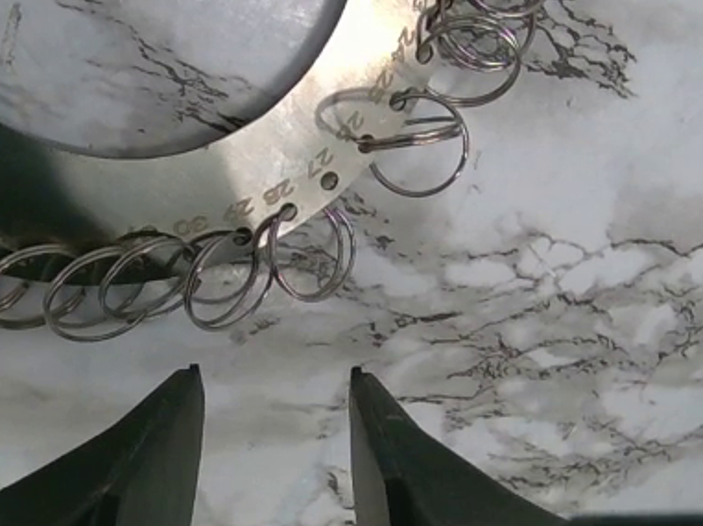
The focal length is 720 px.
[request] Determine whether the spot at (419, 181) is positioned farther from the camera than the spot at (410, 395).
[reply] No
[request] What's the camera's distance to the spot at (109, 172)?
[reply] 13.9 cm
[request] Length of the straight line joining the spot at (109, 172) and the spot at (410, 395)?
[reply] 11.1 cm
[request] What's the camera depth reading for the spot at (676, 406)?
[reply] 28.0 cm
